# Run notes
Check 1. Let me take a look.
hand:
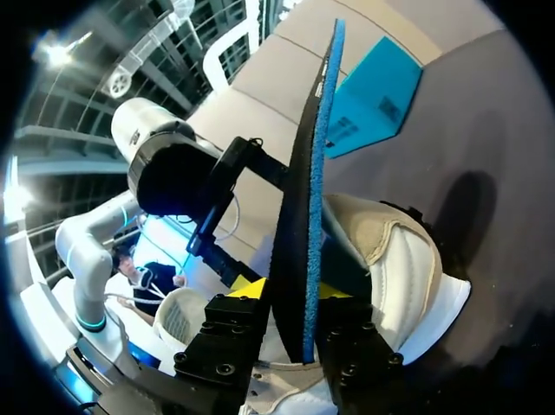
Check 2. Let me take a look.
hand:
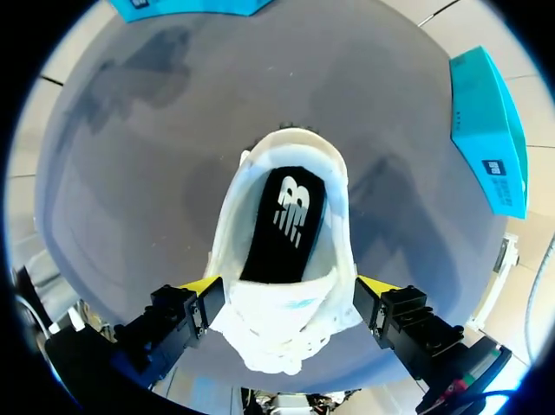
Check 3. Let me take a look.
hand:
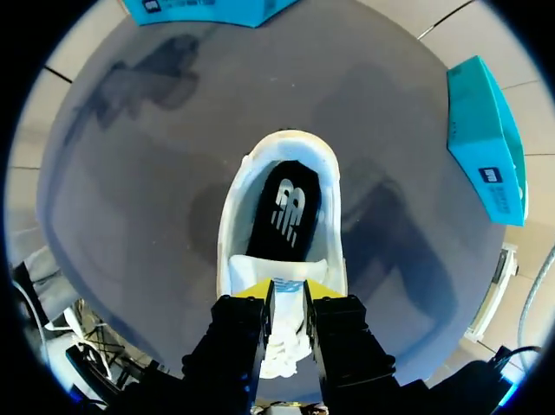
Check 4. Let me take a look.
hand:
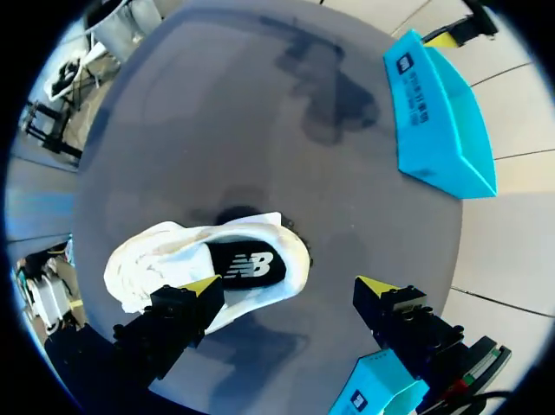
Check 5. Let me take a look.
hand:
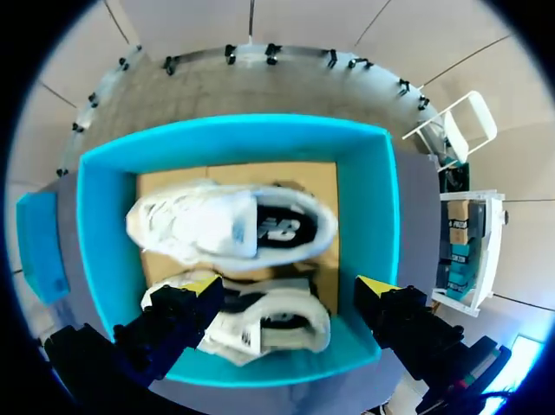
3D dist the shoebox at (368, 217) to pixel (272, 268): 16.7cm
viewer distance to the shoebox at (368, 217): 21.4cm
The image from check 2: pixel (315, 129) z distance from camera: 19.2cm
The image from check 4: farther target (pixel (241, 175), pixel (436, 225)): Pixel (436, 225)
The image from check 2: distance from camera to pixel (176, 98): 16.1cm
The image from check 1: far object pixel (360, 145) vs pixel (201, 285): Pixel (201, 285)
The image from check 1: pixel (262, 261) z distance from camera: 63.5cm
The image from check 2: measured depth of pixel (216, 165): 18.3cm
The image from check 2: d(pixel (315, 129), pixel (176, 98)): 17.9cm
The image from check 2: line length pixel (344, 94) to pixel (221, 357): 44.4cm
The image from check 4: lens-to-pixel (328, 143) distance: 26.8cm
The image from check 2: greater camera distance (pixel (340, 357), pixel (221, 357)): Pixel (340, 357)
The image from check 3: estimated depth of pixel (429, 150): 23.5cm
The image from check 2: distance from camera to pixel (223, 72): 16.4cm
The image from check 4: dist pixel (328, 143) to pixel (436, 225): 32.3cm
